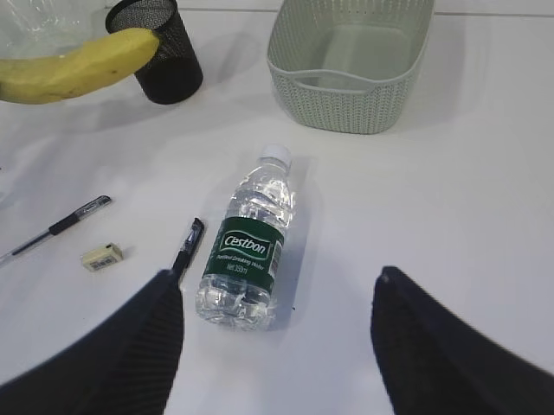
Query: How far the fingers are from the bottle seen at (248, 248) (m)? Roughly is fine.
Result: about 0.23 meters
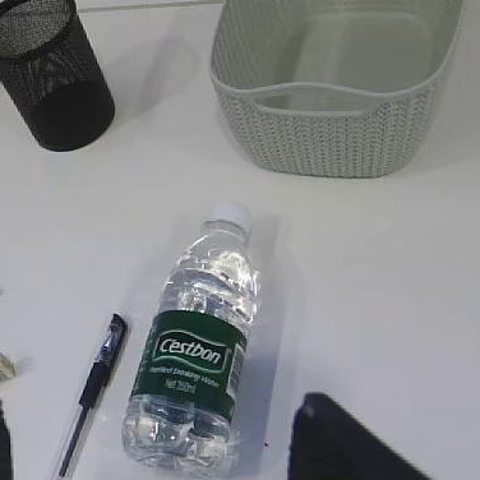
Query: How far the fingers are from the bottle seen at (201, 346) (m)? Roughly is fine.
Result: about 0.23 meters
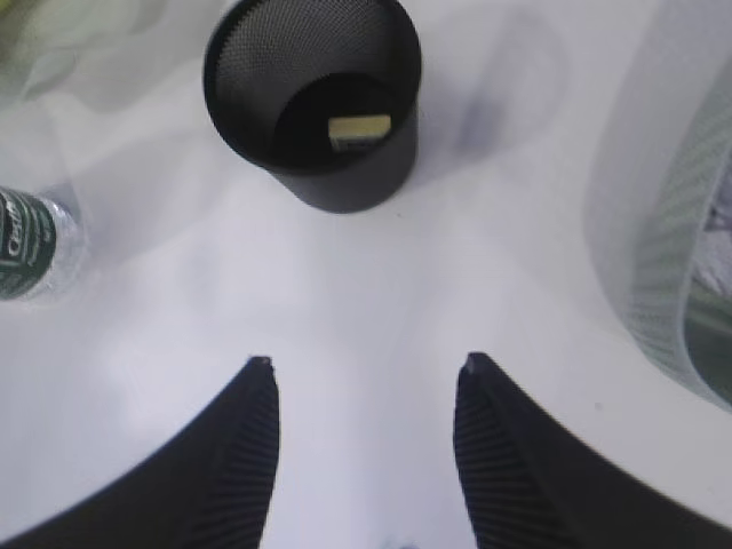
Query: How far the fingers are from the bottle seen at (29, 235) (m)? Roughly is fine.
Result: about 0.22 meters
